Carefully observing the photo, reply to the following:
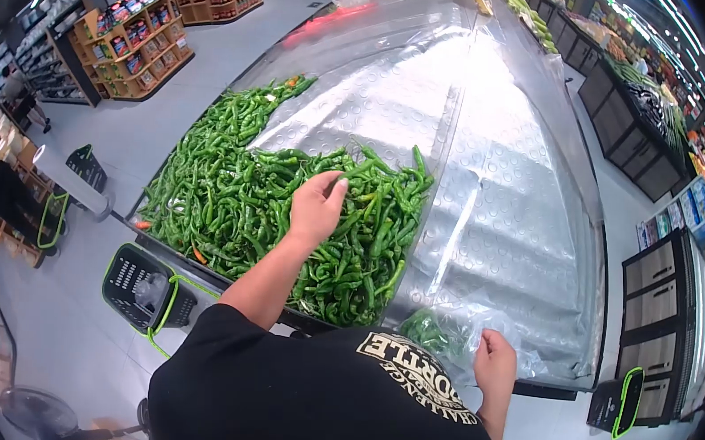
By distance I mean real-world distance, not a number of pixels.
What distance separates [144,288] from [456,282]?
1533 mm

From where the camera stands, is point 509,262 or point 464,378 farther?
point 509,262

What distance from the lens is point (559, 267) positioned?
1.799 feet

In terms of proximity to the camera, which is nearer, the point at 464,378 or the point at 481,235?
the point at 464,378

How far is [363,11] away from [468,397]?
1.374 m

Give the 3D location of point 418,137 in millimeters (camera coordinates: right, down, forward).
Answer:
(148, -182, 577)

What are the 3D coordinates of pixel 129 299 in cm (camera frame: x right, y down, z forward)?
(-128.8, 45.9, 115.9)

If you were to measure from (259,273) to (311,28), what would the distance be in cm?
113.0

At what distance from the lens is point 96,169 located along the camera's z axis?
4.966 ft

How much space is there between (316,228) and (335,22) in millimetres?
999

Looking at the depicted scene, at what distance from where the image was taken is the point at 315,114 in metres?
0.594

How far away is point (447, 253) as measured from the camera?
1.911 ft

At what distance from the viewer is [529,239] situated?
1.832ft

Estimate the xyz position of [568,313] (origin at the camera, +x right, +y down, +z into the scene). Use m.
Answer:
(0.599, 0.245, 0.542)

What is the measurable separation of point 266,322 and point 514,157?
62.4 cm

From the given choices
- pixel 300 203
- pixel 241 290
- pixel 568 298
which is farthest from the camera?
pixel 568 298

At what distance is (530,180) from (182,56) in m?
3.463

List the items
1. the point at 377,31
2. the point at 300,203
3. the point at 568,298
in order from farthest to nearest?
the point at 377,31 > the point at 568,298 > the point at 300,203

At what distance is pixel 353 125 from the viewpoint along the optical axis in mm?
592

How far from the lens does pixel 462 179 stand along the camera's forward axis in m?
0.570

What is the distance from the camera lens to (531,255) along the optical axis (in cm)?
55.4

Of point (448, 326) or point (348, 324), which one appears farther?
point (348, 324)

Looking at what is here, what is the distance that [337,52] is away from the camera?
2.453 feet
